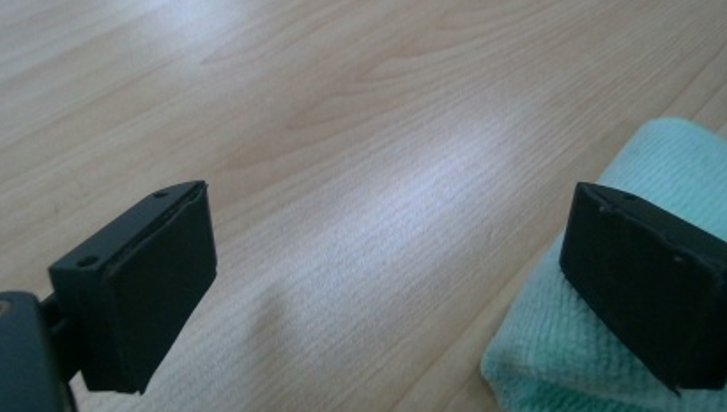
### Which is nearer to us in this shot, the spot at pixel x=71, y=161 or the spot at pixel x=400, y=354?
the spot at pixel x=400, y=354

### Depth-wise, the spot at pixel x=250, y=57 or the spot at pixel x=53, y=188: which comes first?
the spot at pixel x=53, y=188

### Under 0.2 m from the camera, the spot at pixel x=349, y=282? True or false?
true

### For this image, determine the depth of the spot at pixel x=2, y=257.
~0.14 m

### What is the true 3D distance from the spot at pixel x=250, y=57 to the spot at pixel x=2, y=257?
~0.12 m

